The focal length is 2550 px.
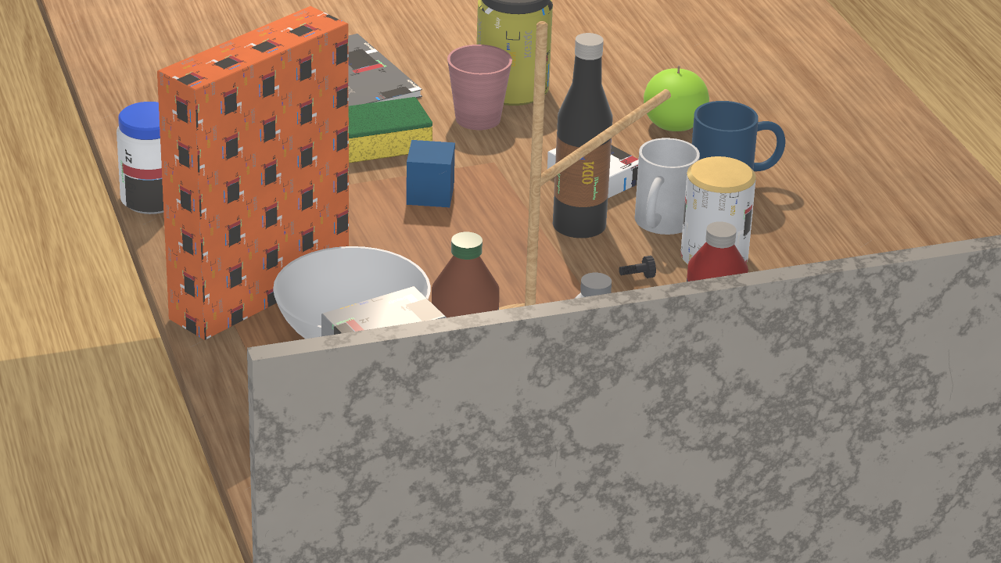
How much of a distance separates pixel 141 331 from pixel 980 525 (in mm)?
2107

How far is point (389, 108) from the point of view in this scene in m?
2.99

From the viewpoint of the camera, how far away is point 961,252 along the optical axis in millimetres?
2308

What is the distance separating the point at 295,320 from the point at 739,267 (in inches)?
17.73

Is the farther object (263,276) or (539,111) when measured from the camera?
(263,276)

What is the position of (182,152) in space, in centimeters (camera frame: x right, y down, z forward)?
(-31.5, -12.8, 253.1)

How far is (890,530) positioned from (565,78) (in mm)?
891

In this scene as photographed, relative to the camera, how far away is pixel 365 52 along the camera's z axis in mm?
3166

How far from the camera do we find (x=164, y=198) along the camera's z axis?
8.477 ft

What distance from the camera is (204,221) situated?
8.403 feet

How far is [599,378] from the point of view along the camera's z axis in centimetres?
225.3

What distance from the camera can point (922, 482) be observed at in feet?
8.02

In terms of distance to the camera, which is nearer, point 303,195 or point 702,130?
point 303,195

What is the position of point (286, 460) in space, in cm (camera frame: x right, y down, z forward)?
(-18.4, 15.4, 219.4)

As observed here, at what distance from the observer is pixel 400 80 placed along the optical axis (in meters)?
3.11

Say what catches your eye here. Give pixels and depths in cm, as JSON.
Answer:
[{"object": "bottle", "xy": [575, 130], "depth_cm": 275.8}, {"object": "box", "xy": [252, 165], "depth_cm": 258.3}]

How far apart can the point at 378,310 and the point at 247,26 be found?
949 mm

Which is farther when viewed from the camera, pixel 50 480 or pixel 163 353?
pixel 163 353
